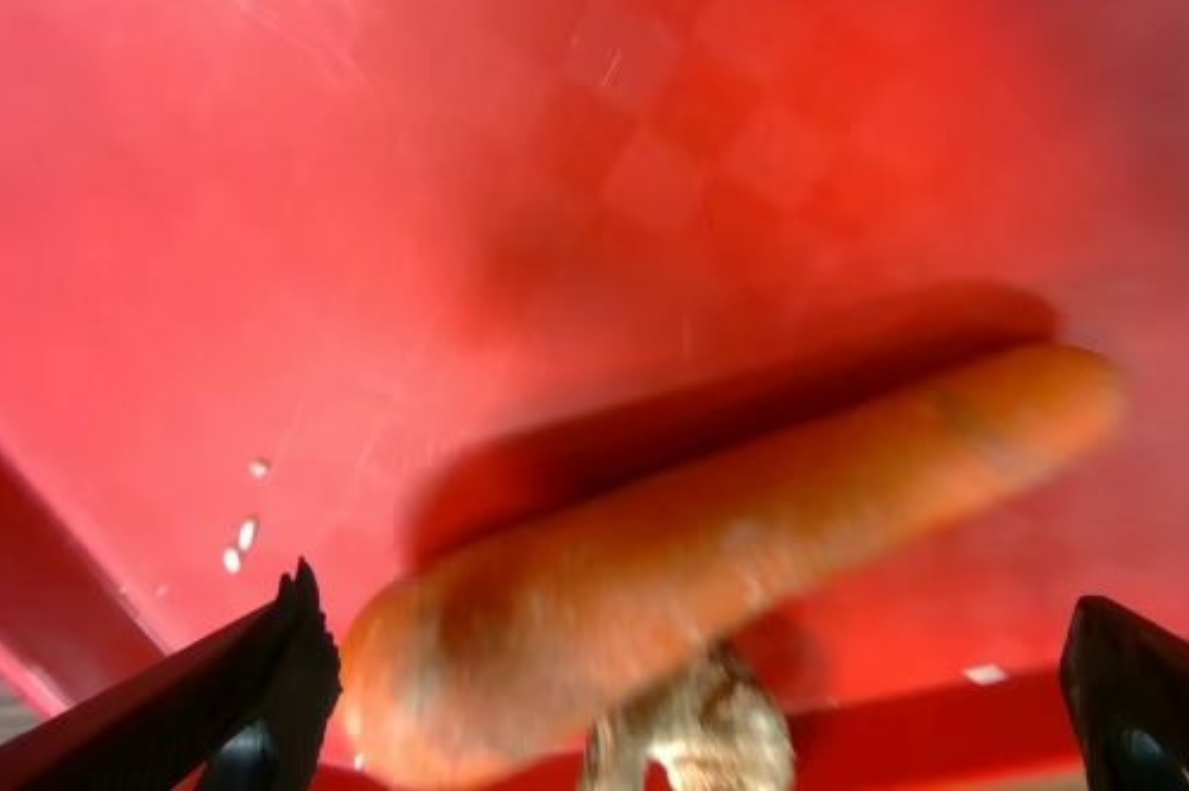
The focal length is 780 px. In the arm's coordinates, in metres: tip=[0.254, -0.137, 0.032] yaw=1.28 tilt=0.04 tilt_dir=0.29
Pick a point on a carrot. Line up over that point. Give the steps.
Carrot: at (744, 539)
Where the gripper would land: (689, 535)
Gap right in the image ≈ 0.008 m
Gap up in the image ≈ -0.001 m
Image right, in the arm's axes = (cos(yaw), sin(yaw)) = (cos(1.28), sin(1.28)) = (0.287, 0.958)
Image up, in the arm's axes = (-sin(yaw), cos(yaw)) = (-0.958, 0.287)
Move = gap right × image right + gap up × image up = 0.008 × (0.287, 0.958) + (-0.001) × (-0.958, 0.287) = (0.003, 0.007) m
Goal = tip + move = (0.254, -0.137) + (0.003, 0.007) = (0.257, -0.130) m
Length of the move = √(0.003² + 0.007²) = 0.008 m
Already lined up (within 0.02 m)? 0.008 < 0.02, so yes
